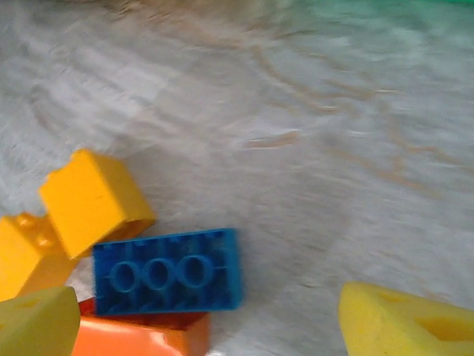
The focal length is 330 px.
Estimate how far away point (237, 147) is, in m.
0.16
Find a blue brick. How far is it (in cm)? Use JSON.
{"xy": [166, 272], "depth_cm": 14.3}
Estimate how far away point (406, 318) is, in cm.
6.8
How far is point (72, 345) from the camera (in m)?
0.09
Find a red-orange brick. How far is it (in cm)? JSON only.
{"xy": [144, 346], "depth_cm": 12.6}
